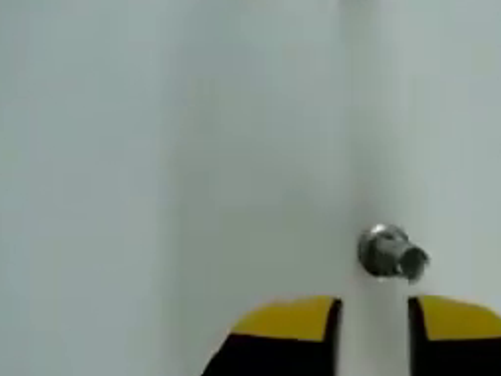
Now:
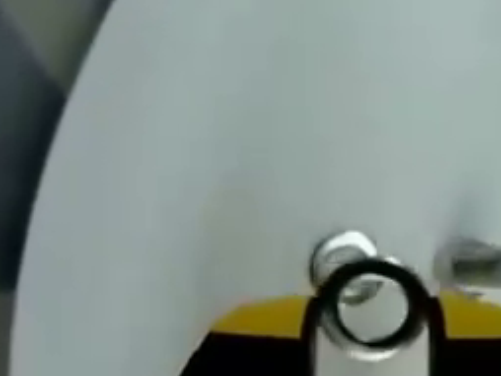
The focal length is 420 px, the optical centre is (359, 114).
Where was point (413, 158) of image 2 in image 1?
out of view
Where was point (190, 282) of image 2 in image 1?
[106, 21]
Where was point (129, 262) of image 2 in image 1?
[52, 31]
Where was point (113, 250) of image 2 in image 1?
[38, 29]
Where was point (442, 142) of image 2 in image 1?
out of view
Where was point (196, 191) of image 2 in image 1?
out of view
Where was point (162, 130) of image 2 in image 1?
out of view
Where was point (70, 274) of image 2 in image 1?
[1, 74]
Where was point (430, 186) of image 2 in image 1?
out of view
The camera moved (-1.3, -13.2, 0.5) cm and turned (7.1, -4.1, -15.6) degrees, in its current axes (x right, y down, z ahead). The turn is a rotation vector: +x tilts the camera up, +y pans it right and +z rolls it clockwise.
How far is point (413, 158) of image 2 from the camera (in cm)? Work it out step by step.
Same point in image 1: out of view, so can't triangulate
Depth by eye ≈ 21.1 cm
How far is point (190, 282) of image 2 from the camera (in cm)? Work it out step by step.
Same point in image 1: (106, 21)
Lens distortion: too large to triangulate
Depth by eye ≈ 17.8 cm
